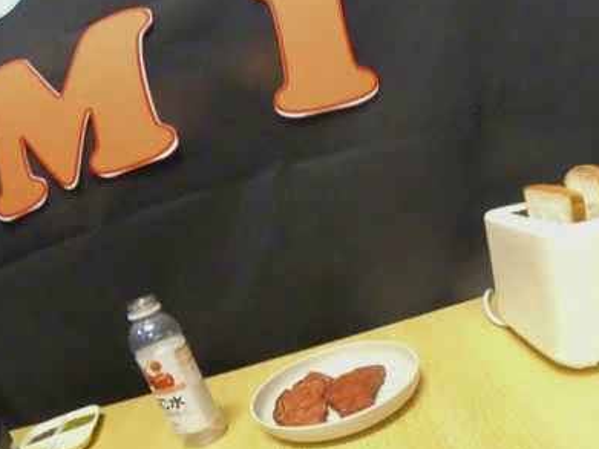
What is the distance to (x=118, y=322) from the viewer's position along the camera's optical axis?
787 millimetres

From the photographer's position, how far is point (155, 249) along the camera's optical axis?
0.77 meters

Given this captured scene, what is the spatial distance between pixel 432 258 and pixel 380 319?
140 mm

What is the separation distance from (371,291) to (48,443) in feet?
1.98

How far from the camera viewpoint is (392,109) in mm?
730

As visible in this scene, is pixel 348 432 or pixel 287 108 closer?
pixel 348 432

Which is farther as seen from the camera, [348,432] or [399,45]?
[399,45]

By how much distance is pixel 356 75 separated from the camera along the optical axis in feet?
2.39

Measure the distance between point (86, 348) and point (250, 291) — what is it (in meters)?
0.33

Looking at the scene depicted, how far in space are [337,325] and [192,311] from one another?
24.1cm

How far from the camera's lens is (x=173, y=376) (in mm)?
511

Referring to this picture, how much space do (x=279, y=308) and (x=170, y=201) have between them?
0.855ft

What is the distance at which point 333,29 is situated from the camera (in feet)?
2.36

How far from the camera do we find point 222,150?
74.9 cm

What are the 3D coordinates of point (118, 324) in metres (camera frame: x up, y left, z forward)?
(-0.173, 0.317, 0.788)

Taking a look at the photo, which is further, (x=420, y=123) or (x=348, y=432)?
(x=420, y=123)

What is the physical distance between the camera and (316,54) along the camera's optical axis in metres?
0.73

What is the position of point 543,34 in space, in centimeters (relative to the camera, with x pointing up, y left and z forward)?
(38.4, -37.3, 70.0)

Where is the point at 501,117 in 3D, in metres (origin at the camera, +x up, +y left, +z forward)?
(0.205, -0.307, 0.722)

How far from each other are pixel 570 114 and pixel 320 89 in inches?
16.07

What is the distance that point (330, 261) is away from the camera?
762mm
